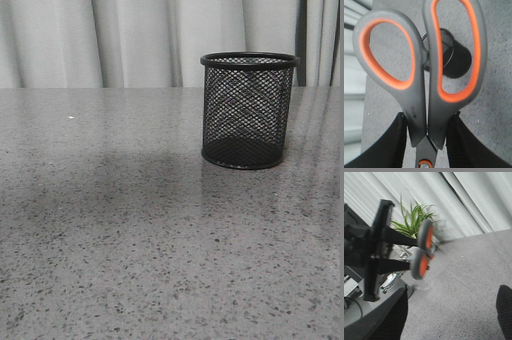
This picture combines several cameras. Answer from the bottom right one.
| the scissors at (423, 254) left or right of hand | left |
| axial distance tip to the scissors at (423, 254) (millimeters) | 128 |
